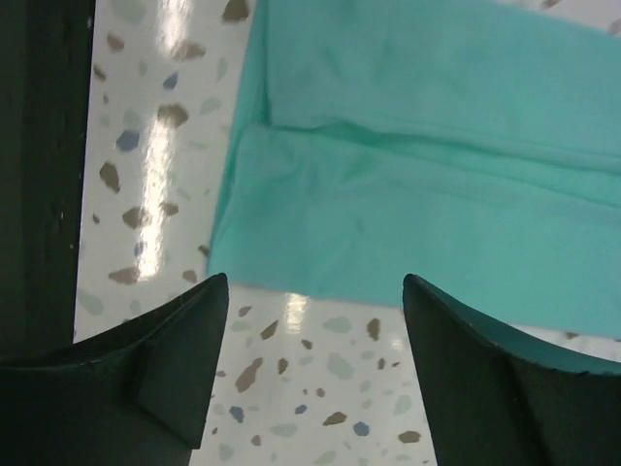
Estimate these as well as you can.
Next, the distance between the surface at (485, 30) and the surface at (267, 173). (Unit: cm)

18.6 cm

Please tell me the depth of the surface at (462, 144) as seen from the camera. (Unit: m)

0.278 m

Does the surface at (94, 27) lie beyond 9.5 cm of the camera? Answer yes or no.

yes

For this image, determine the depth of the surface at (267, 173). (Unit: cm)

25.9 cm

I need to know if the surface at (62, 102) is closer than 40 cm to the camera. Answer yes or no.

yes

